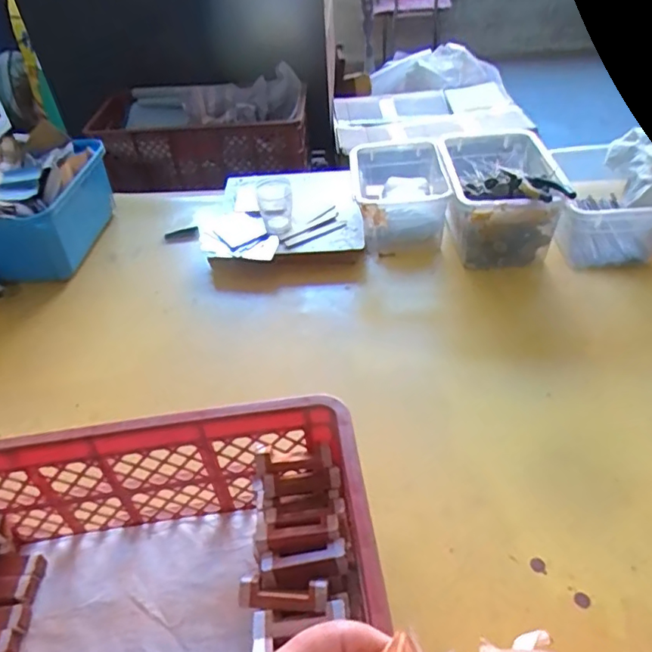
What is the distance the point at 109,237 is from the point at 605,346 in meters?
0.927

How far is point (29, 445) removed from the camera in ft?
1.696

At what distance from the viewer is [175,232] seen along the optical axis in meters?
1.095

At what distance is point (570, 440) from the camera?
692 mm

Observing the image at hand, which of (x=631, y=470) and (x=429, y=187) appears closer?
(x=631, y=470)

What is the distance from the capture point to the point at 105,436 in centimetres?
52.4

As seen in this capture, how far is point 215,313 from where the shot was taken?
90.4 centimetres

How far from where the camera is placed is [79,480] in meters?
0.560

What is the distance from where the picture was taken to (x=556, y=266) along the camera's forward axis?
36.61 inches

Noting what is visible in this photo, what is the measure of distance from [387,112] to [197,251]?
1.166m

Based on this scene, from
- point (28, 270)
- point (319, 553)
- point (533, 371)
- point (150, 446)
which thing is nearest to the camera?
point (319, 553)

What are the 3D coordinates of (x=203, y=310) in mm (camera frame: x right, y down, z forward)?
(-210, -27, 922)

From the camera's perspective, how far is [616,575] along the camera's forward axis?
0.563 m

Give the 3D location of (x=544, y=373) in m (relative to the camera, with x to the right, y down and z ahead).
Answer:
(0.315, 0.068, 0.774)

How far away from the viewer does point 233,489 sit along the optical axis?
1.995 ft

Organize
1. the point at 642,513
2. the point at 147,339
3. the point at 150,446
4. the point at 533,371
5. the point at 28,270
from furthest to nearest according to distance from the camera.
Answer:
1. the point at 28,270
2. the point at 147,339
3. the point at 533,371
4. the point at 642,513
5. the point at 150,446

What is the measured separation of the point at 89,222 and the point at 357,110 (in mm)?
1220

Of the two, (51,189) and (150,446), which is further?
(51,189)

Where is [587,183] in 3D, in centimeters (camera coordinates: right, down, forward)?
(50.0, -27.3, 102.8)

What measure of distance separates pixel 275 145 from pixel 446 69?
3.287 feet

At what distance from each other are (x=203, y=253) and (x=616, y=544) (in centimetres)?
76.7

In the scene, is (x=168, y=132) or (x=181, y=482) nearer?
(x=181, y=482)

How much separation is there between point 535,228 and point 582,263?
0.102 m
